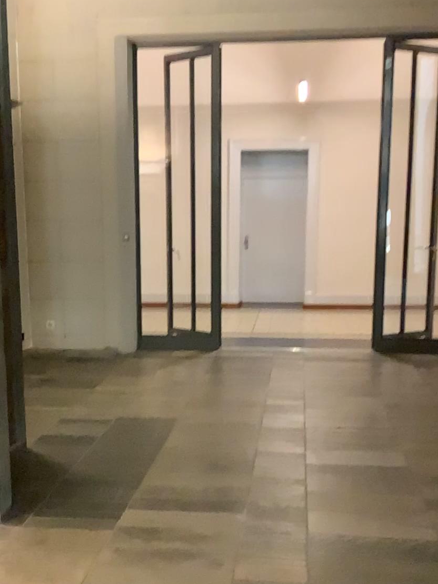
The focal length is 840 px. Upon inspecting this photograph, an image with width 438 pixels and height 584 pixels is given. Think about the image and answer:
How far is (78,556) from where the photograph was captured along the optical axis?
3.52 m

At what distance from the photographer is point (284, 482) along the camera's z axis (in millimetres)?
4458

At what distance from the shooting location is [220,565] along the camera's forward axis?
3.43 metres

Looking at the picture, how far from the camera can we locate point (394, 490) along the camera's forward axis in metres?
4.31

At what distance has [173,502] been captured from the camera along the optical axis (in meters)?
4.18
